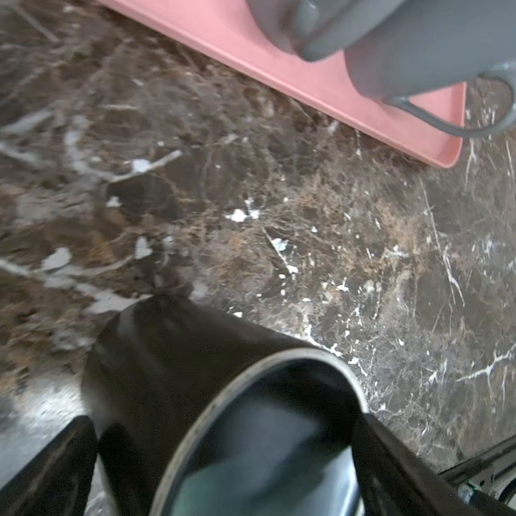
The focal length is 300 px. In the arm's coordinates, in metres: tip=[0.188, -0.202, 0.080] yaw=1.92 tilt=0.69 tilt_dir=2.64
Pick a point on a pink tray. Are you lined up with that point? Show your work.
Pink tray: at (214, 26)
Going straight down, the gripper lands at: (145, 364)
Error right in the image ≈ 0.039 m
Error up in the image ≈ 0.174 m
Image right, in the arm's axes = (cos(yaw), sin(yaw)) = (cos(1.92), sin(1.92)) = (-0.342, 0.940)
Image up, in the arm's axes = (-sin(yaw), cos(yaw)) = (-0.940, -0.342)
Move = error right × image right + error up × image up = 0.039 × (-0.342, 0.940) + 0.174 × (-0.940, -0.342) = (-0.177, -0.023) m
New position = tip + move = (0.188, -0.202) + (-0.177, -0.023) = (0.011, -0.225) m
Distance to move = √((-0.177)² + (-0.023)²) = 0.178 m
Lined up (within 0.02 m)? 0.178 ≥ 0.02, so no
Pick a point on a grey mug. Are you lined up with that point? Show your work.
Grey mug: at (441, 42)
Going straight down, the gripper lands at: (145, 364)
Error right in the image ≈ 0.154 m
Error up in the image ≈ 0.169 m
Image right, in the arm's axes = (cos(yaw), sin(yaw)) = (cos(1.92), sin(1.92)) = (-0.342, 0.940)
Image up, in the arm's axes = (-sin(yaw), cos(yaw)) = (-0.940, -0.342)
Move = error right × image right + error up × image up = 0.154 × (-0.342, 0.940) + 0.169 × (-0.940, -0.342) = (-0.212, 0.087) m
New position = tip + move = (0.188, -0.202) + (-0.212, 0.087) = (-0.024, -0.115) m
Distance to move = √((-0.212)² + 0.087²) = 0.229 m
Lined up (within 0.02 m)? 0.229 ≥ 0.02, so no
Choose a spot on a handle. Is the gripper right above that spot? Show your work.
Handle: at (505, 72)
Going straight down, the gripper lands at: (145, 364)
Error right in the image ≈ 0.182 m
Error up in the image ≈ 0.152 m
Image right, in the arm's axes = (cos(yaw), sin(yaw)) = (cos(1.92), sin(1.92)) = (-0.342, 0.940)
Image up, in the arm's axes = (-sin(yaw), cos(yaw)) = (-0.940, -0.342)
Move = error right × image right + error up × image up = 0.182 × (-0.342, 0.940) + 0.152 × (-0.940, -0.342) = (-0.205, 0.119) m
New position = tip + move = (0.188, -0.202) + (-0.205, 0.119) = (-0.017, -0.083) m
Distance to move = √((-0.205)² + 0.119²) = 0.237 m
Lined up (within 0.02 m)? 0.237 ≥ 0.02, so no
